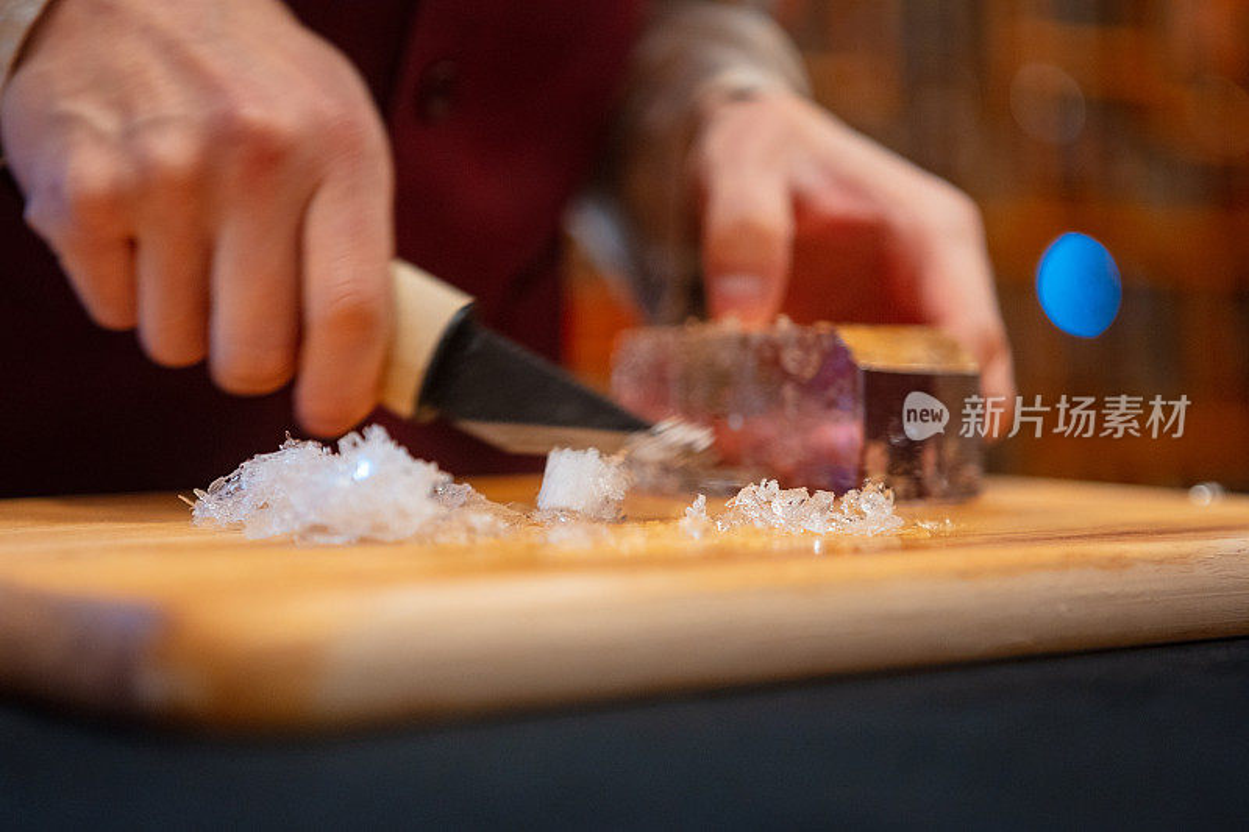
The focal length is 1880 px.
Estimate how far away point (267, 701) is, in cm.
35.4
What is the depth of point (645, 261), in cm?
79.2
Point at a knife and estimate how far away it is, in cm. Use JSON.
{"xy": [487, 376], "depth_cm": 53.9}
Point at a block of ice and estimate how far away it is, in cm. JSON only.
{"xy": [809, 400], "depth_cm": 56.4}
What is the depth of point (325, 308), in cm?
51.8
